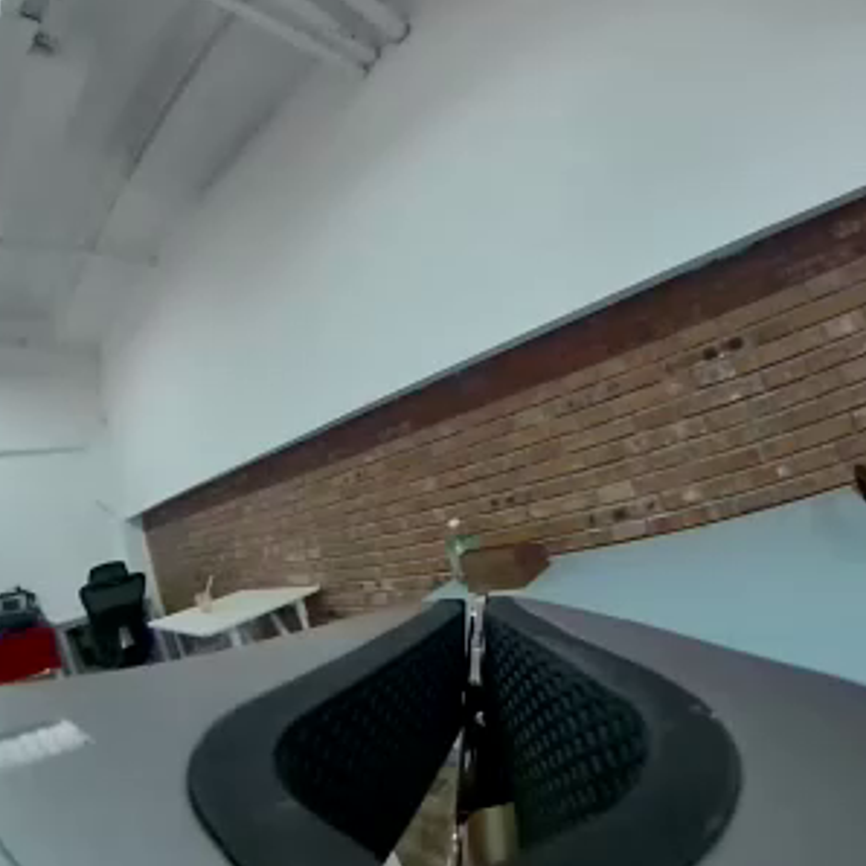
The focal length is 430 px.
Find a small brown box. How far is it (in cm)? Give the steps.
Position in the image: (504, 568)
Edge pixels: (464, 573), (548, 562)
Apparent size = sqrt((548 - 464)^2 + (573 - 562)^2) = 85 px
Actual size ≈ 23.4 cm
Distance = focal length * actual size / apparent size = 430 * 23.4 / 85 = 118.4 cm
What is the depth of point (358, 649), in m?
0.076
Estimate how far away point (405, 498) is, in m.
1.615
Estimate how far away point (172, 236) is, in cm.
254.6
